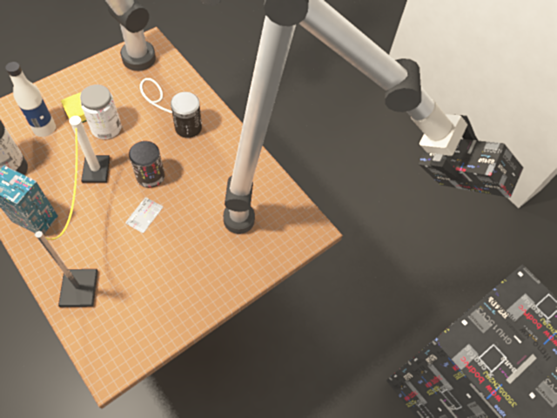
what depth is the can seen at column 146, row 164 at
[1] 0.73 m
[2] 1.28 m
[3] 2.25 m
[2]
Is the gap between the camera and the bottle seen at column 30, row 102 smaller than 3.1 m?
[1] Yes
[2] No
[1]
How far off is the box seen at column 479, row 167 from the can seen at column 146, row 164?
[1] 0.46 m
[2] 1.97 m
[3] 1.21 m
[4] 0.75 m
[4]
